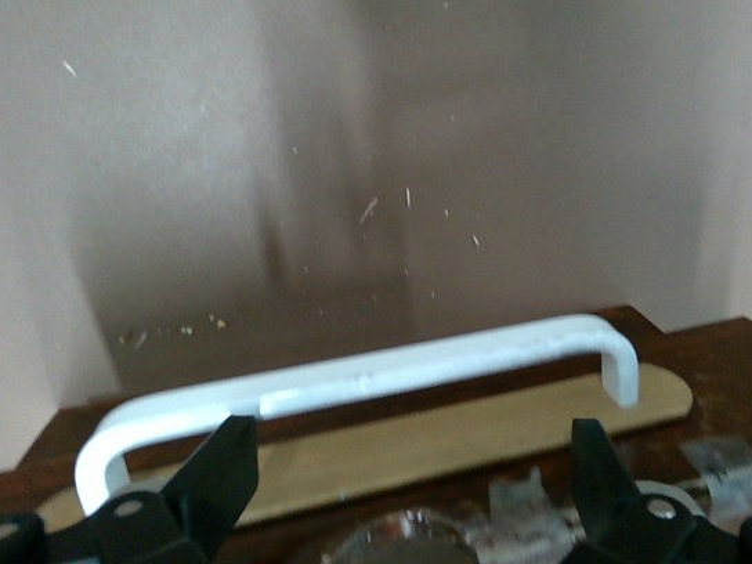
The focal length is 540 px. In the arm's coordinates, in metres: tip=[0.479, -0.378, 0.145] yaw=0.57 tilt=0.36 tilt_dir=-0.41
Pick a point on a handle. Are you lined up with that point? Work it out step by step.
Handle: at (191, 411)
Spot straight below the gripper: (371, 250)
Offset right in the picture ≈ -0.075 m
Offset up in the picture ≈ -0.010 m
Picture right, in the arm's axes = (cos(yaw), sin(yaw)) = (cos(0.57), sin(0.57)) = (0.842, 0.540)
Picture up, in the arm's axes = (-sin(yaw), cos(yaw)) = (-0.540, 0.842)
Move = offset right × picture right + offset up × picture up = -0.075 × (0.842, 0.540) + (-0.010) × (-0.540, 0.842) = (-0.058, -0.049) m
Goal = tip + move = (0.479, -0.378) + (-0.058, -0.049) = (0.421, -0.427) m
Length of the move = √((-0.058)² + (-0.049)²) = 0.076 m
Lined up (within 0.02 m)? 0.076 ≥ 0.02, so no
